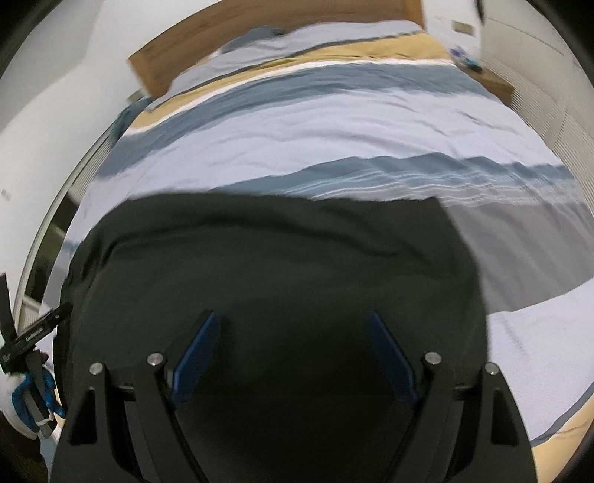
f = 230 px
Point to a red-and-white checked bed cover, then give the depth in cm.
I can't answer that: there isn't a red-and-white checked bed cover in the photo.

Please tell me whether point (149, 83) or point (224, 213) is farther from the camera. Reply in plain English.
Of point (149, 83) and point (224, 213), the one with the larger depth is point (149, 83).

